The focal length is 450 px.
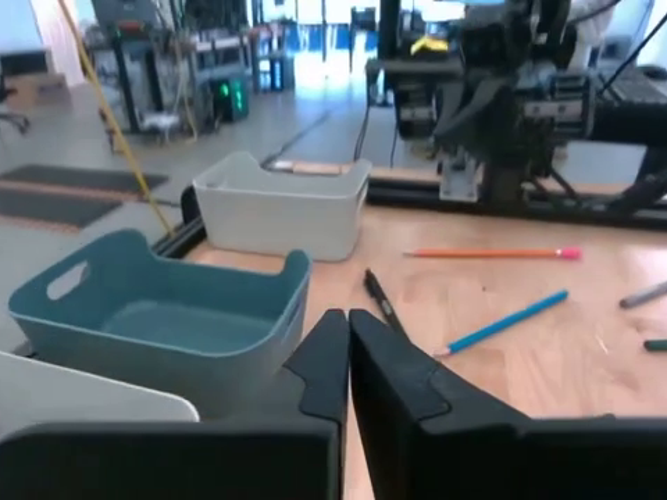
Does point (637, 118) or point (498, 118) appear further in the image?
point (637, 118)

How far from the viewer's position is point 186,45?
4249mm

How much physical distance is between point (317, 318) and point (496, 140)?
8.86 inches

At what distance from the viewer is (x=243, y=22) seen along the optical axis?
4661 mm

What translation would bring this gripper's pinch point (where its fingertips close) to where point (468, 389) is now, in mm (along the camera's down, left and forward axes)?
(1, -16, -42)

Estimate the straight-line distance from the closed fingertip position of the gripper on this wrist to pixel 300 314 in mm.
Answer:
234

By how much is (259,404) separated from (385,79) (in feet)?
3.67

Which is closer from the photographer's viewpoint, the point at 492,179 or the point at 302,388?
the point at 302,388

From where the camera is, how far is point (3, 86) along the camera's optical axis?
4660mm

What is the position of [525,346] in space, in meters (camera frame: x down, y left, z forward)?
(0.080, -0.160, 0.382)

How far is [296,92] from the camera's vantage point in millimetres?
5477

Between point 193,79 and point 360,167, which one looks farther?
point 193,79

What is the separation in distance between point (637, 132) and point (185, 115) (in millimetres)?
4289

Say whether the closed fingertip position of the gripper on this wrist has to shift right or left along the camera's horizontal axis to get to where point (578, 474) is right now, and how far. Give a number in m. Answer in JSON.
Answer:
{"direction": "right", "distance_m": 0.016}

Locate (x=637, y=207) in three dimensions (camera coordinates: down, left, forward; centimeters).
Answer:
(-5.2, -37.2, 57.0)

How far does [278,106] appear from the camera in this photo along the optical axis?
5.22 metres

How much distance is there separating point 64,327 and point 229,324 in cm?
15.0

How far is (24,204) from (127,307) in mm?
3123

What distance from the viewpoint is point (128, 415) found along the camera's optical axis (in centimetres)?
23.2

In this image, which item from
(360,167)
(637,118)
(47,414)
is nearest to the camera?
(47,414)

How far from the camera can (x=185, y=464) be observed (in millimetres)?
35

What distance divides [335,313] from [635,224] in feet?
1.97

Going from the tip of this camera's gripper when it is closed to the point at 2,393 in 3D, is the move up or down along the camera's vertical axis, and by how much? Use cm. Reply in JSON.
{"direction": "down", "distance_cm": 6.8}

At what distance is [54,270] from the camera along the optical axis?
1.131 ft

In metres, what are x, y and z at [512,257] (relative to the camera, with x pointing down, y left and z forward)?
(0.009, -0.199, 0.514)

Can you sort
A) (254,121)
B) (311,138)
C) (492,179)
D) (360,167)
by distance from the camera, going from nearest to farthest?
(360,167)
(492,179)
(311,138)
(254,121)

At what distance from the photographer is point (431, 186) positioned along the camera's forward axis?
26.28 inches
